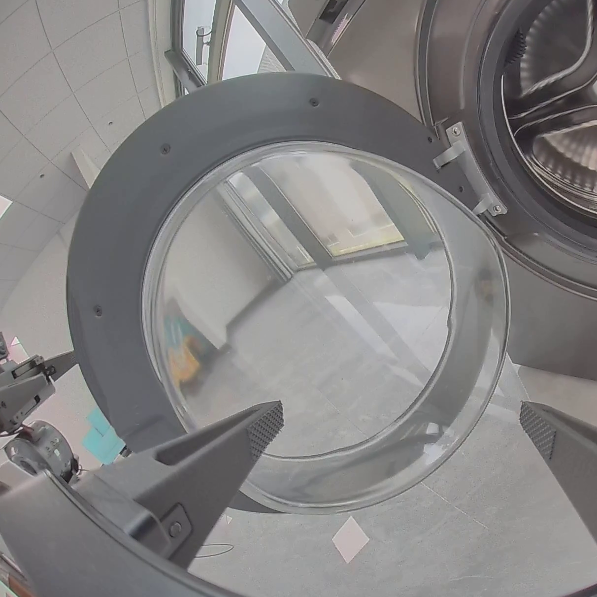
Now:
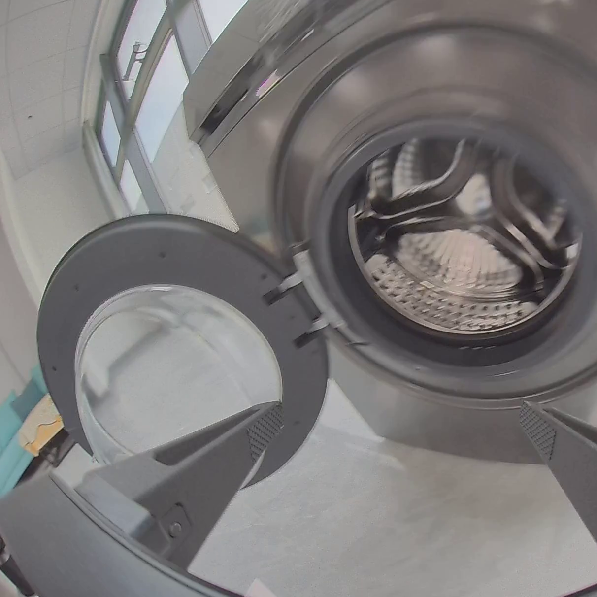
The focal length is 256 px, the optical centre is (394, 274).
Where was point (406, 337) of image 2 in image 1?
[573, 224]
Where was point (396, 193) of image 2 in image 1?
[525, 90]
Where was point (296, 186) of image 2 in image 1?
[447, 46]
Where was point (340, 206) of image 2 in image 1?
[500, 62]
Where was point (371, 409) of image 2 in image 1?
[516, 327]
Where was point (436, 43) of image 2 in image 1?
out of view
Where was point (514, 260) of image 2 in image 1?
out of view
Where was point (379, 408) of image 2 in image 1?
[526, 325]
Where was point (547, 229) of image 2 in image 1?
out of view
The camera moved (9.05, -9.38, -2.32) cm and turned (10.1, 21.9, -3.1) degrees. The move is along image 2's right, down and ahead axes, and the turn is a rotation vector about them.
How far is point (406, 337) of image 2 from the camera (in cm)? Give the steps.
Same point in image 1: (573, 224)
Lens distortion: too large to triangulate
Depth ≈ 38.8 cm
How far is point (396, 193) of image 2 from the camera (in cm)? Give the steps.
Same point in image 1: (525, 90)
Lens distortion: too large to triangulate
Depth ≈ 55.7 cm
